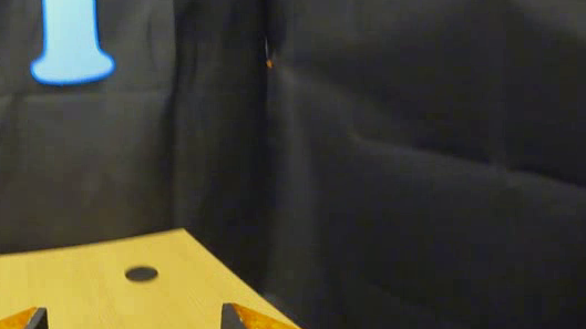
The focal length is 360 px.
[request] Figure out whether the surface at (64, 229) or the yellow wooden table at (91, 300) is nearer the camera.
[reply] yellow wooden table at (91, 300)
[request] Tell me the depth offset from the surface at (86, 16) to the surface at (340, 322). Give it in inches. Round it. Number only.
[reply] 9
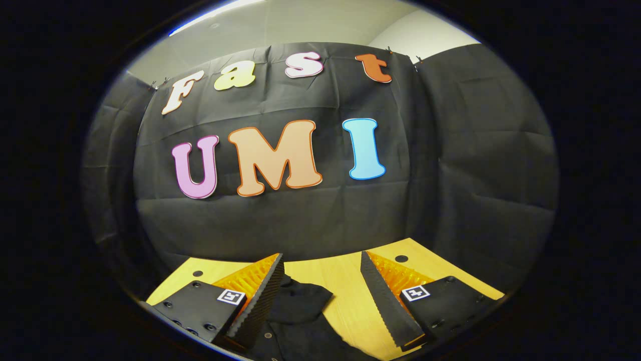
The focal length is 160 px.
[request] Figure out whether the table at (345, 286) or the surface at (451, 241) is nearer the camera.
[reply] table at (345, 286)
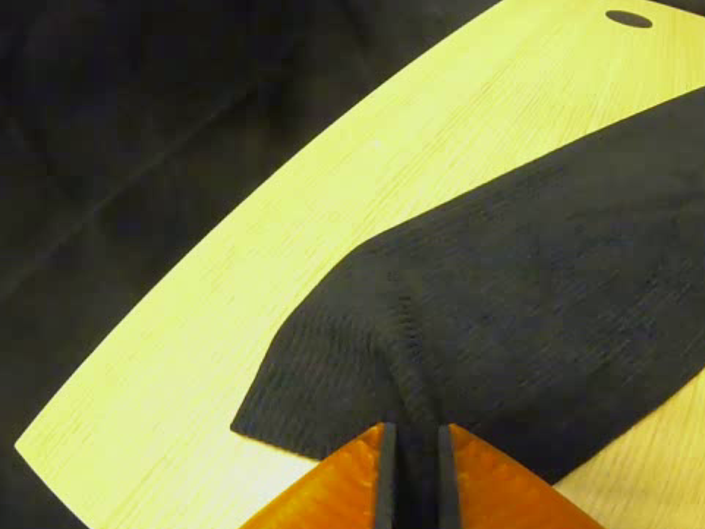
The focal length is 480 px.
[request] Figure out whether the surface at (41, 205) or the yellow wooden table at (364, 176) is nearer the camera.
[reply] yellow wooden table at (364, 176)
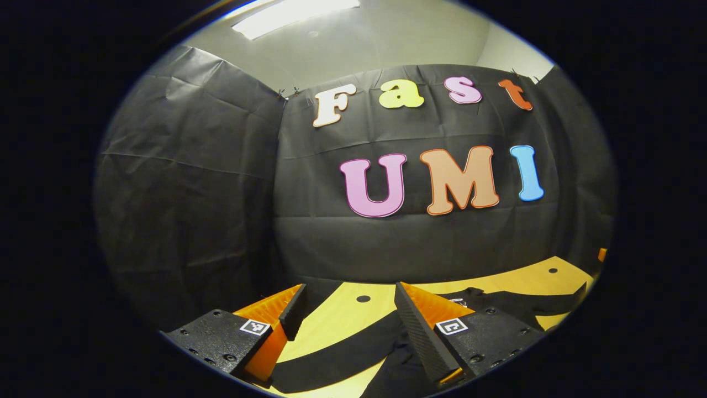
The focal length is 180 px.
[request] Figure out whether the surface at (242, 262) or the surface at (376, 146) is nearer the camera.
[reply] surface at (242, 262)
